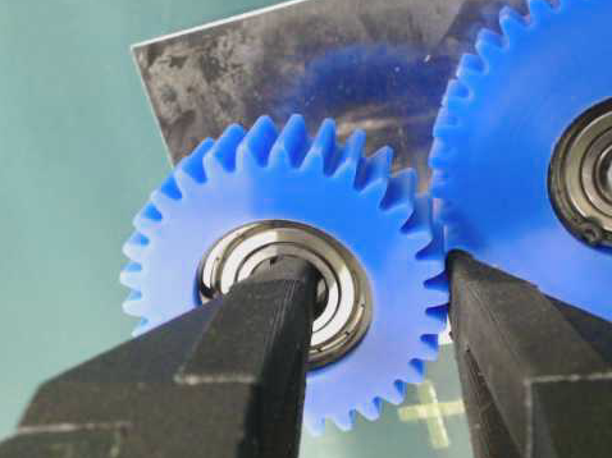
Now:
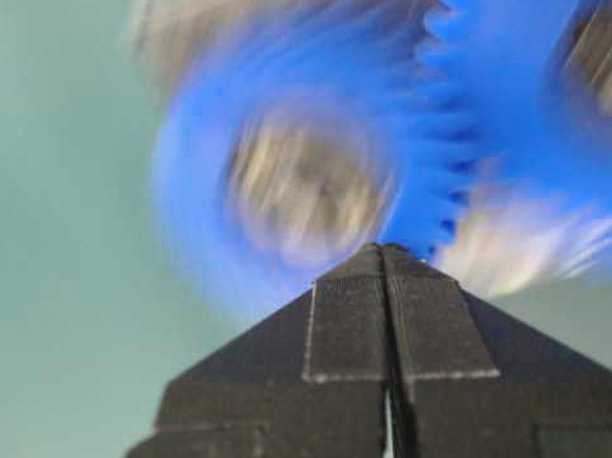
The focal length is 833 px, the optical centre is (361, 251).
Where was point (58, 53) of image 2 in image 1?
[50, 144]
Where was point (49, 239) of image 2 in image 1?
[22, 312]
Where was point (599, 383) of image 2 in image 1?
on the gripper
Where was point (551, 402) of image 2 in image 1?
on the gripper
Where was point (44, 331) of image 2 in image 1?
[7, 396]
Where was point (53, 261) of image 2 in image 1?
[24, 332]
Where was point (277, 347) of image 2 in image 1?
on the gripper
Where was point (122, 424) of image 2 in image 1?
out of view
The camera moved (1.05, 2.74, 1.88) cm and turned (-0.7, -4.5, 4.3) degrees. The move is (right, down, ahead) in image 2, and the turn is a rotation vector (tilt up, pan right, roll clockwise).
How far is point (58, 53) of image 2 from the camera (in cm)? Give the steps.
Match in image 1: (50, 144)
Lens distortion: small
Without the rotation = (50, 144) rotated by (0.7, 4.5, -4.3) degrees = (115, 157)
Parallax in y = 157 - 53 = 104 px
Pixels from centre = 157 - 251 = -94 px
Depth = (focal length * move down - pixels from centre * move ahead) / parallax = (833 * 2.74 - (-94) * 1.88) / 104 = (2282.42 - (-176.72)) / 104 = 2459.14 / 104 = 23.6 cm
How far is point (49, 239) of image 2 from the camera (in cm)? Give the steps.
Match in image 1: (22, 312)
Lens distortion: small
Without the rotation = (22, 312) rotated by (0.7, 4.5, -4.3) degrees = (101, 322)
Parallax in y = 322 - 239 = 83 px
Pixels from centre = 322 - 251 = 71 px
Depth = (focal length * move down - pixels from centre * move ahead) / parallax = (833 * 2.74 - 71 * 1.88) / 83 = (2282.42 - 133.48) / 83 = 2148.94 / 83 = 25.9 cm
